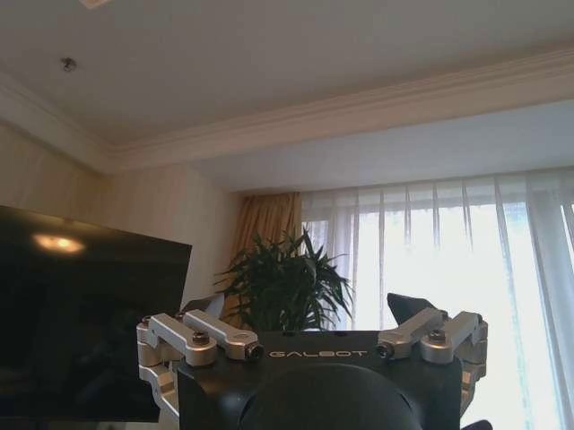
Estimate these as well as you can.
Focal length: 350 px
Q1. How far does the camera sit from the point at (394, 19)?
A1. approx. 4.9 feet

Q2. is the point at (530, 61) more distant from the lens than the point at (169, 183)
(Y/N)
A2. N

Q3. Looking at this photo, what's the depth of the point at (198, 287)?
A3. approx. 8.0 feet

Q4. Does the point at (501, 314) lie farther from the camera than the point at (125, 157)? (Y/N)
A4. N

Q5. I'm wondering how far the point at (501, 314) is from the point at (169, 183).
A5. approx. 7.3 feet

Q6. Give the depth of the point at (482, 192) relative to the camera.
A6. approx. 7.8 feet

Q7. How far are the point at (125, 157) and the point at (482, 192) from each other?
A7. approx. 8.4 feet

